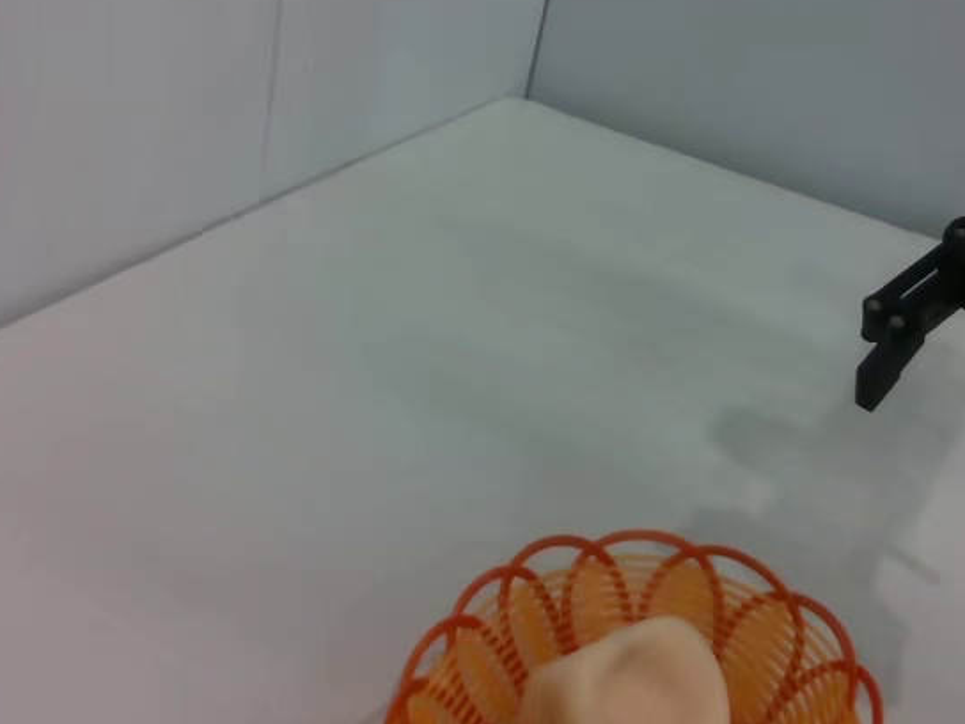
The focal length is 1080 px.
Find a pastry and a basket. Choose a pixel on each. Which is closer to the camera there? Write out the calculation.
Pastry: at (627, 687), depth ≈ 30.8 cm
Basket: at (754, 650), depth ≈ 36.7 cm
Compare the depths: 30.8 < 36.7
Closer to the camera: pastry
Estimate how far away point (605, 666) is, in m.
0.308
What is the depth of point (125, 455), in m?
0.427
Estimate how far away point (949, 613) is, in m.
0.457
